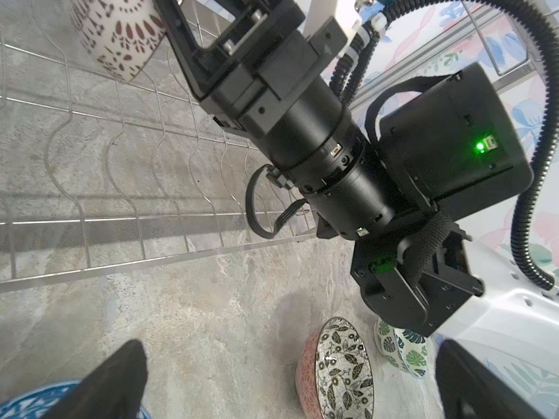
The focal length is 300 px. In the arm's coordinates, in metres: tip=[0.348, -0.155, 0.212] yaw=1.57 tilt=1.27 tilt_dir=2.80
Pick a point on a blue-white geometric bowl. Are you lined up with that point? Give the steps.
Blue-white geometric bowl: pixel (15, 415)
Where the gripper would land if lowered straight down: (70, 399)
Offset right in the picture ≈ -0.035 m
Offset up in the picture ≈ -0.010 m
Picture right, in the arm's axes = (cos(yaw), sin(yaw)) = (cos(1.57), sin(1.57)) = (0.001, 1.000)
Picture up, in the arm's axes = (-sin(yaw), cos(yaw)) = (-1.000, 0.001)
Move = offset right × picture right + offset up × picture up = -0.035 × (0.001, 1.000) + (-0.010) × (-1.000, 0.001) = (0.010, -0.035) m
Goal = tip + move = (0.348, -0.155) + (0.010, -0.035) = (0.358, -0.190) m
Distance to move = √(0.010² + (-0.035)²) = 0.036 m
Lined up (within 0.02 m)? 0.036 ≥ 0.02, so no
